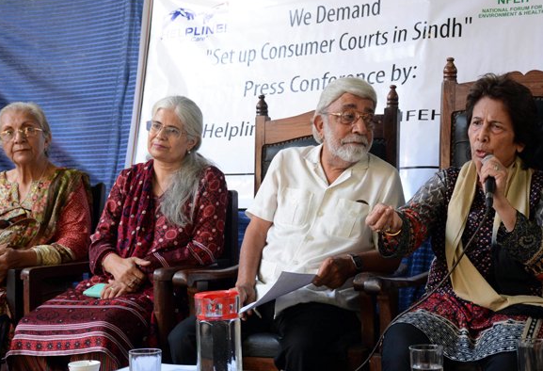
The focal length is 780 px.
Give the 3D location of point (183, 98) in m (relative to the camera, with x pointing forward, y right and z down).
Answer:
(3.11, -0.35, -0.35)

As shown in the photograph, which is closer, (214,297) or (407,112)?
(214,297)

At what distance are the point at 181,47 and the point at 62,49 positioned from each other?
82 centimetres

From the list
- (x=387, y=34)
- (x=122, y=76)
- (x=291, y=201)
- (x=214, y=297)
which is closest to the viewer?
(x=214, y=297)

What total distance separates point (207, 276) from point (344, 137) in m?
0.67

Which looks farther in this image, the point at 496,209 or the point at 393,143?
the point at 393,143

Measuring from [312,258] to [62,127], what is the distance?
207 centimetres

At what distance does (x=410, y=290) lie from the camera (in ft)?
10.5

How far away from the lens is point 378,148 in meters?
2.86

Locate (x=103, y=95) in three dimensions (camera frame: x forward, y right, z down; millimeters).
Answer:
(4055, -874, -469)

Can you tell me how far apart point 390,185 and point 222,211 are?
2.20ft

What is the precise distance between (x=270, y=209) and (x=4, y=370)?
1294 mm

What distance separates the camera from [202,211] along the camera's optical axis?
2926mm

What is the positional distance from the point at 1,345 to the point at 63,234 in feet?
1.76

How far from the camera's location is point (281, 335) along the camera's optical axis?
96.8 inches

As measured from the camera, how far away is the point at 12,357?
276cm

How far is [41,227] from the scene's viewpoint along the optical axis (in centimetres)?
327

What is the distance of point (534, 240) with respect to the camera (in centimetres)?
213

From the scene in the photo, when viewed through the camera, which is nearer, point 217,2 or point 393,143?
point 393,143

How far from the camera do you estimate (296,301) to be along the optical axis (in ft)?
8.27

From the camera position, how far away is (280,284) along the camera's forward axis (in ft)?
7.27

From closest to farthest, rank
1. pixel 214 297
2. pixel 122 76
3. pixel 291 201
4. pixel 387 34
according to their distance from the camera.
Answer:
pixel 214 297, pixel 291 201, pixel 387 34, pixel 122 76

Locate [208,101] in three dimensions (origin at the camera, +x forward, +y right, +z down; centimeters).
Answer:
(362, -29, -39)
